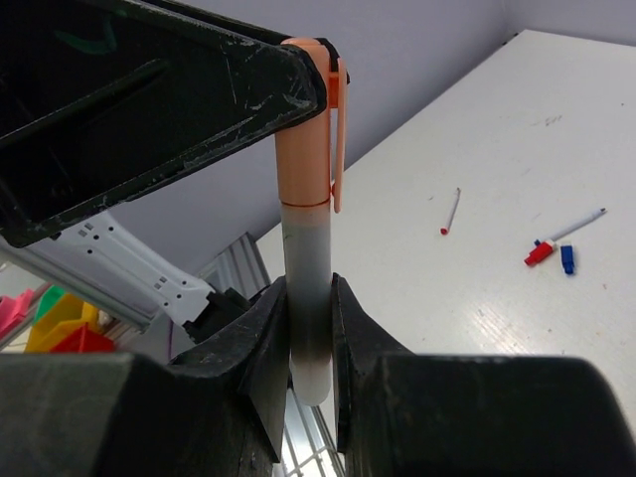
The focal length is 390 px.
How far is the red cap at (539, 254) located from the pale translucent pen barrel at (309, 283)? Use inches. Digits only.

17.2

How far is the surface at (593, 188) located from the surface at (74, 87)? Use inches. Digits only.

22.4

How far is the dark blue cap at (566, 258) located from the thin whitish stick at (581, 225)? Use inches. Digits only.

2.3

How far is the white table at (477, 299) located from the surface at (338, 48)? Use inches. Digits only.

20.4

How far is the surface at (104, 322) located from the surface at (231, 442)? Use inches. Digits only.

39.8

